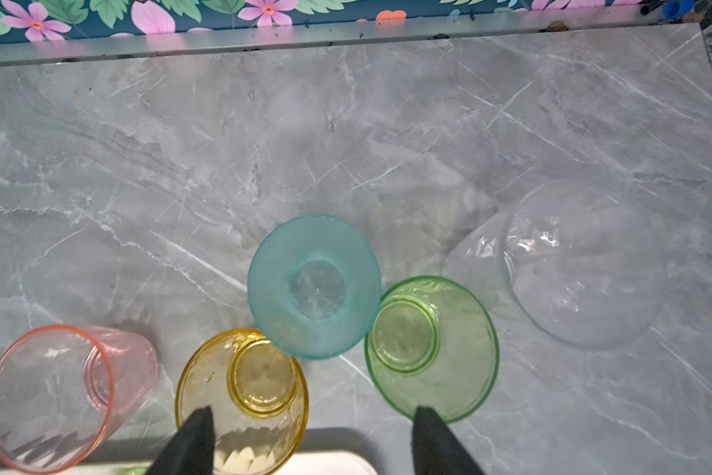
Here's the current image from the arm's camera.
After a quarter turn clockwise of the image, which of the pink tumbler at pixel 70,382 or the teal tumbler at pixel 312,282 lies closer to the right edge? the teal tumbler
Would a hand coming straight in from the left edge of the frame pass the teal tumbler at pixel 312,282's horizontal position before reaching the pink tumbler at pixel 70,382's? no
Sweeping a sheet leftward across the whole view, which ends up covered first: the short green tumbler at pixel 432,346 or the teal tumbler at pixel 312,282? the short green tumbler
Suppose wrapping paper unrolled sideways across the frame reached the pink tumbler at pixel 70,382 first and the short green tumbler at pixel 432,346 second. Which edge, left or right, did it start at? left
